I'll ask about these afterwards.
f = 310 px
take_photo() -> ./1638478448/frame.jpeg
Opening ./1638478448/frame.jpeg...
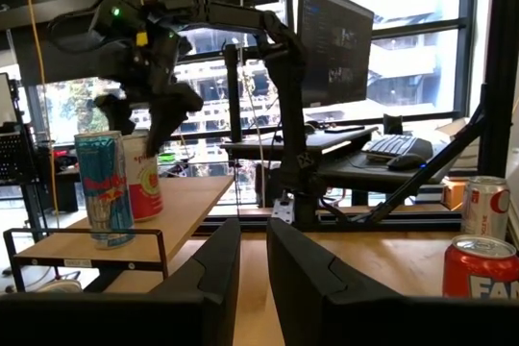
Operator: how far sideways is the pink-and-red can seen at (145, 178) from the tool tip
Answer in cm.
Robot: Left by 11.8 cm
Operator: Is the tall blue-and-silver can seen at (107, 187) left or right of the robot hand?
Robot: Left
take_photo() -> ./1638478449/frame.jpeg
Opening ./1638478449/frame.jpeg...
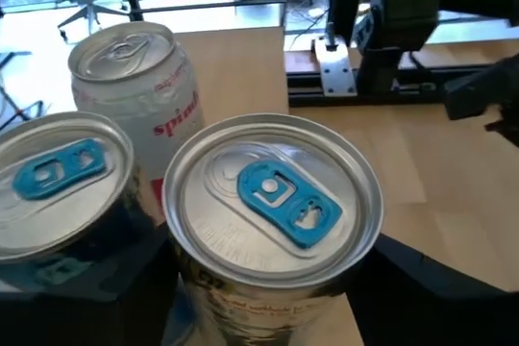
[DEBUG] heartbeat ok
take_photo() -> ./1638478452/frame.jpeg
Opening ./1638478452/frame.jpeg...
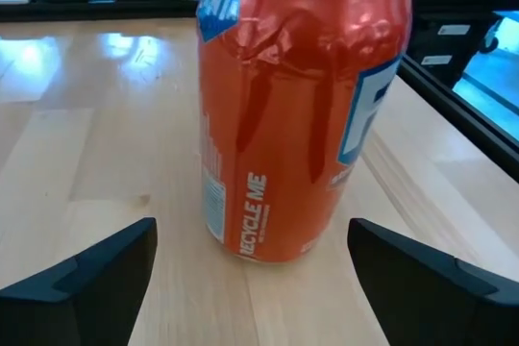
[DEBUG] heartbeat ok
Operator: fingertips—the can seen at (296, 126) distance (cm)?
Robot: About 4.0 cm
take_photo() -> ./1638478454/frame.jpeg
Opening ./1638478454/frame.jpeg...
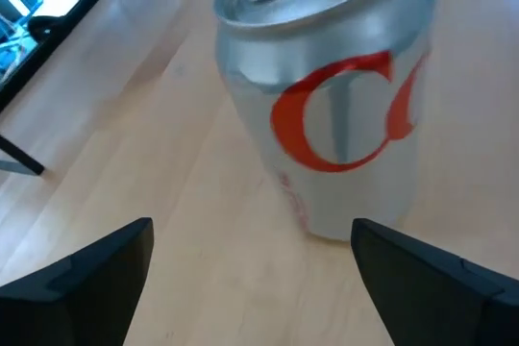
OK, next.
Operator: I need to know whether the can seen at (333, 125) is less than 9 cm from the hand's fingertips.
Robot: Yes
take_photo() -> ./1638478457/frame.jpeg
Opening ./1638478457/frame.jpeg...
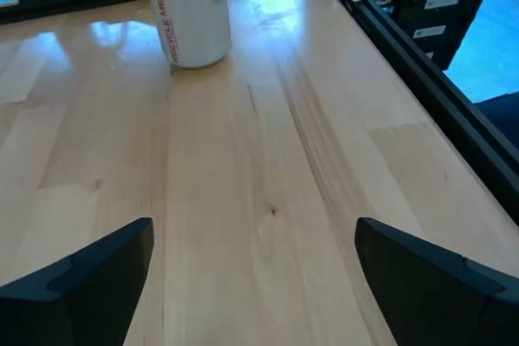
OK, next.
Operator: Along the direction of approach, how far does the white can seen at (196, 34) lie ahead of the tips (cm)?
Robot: About 19.0 cm
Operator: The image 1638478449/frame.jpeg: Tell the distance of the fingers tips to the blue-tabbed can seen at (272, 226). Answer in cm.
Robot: About 3.1 cm
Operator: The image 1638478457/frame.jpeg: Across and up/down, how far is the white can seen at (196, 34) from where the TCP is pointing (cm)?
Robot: Left by 3.2 cm, up by 7.9 cm
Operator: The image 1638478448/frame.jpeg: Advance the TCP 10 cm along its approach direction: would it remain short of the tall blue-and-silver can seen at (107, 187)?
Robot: Yes
